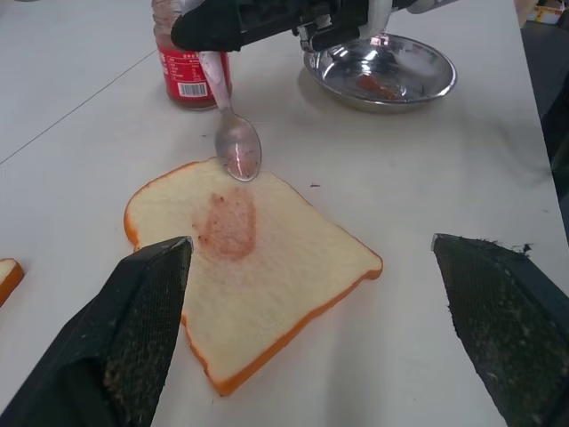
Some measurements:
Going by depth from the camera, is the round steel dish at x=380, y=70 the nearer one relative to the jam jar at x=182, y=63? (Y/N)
N.
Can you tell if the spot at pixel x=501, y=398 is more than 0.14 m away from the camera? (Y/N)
N.
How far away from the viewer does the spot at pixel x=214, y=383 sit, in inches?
Roughly 6.1 in.
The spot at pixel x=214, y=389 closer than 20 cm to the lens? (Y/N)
Y.
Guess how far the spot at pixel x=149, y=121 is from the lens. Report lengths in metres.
Roughly 0.301 m.
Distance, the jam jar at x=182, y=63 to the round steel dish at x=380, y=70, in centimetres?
Roughly 20.0 cm.
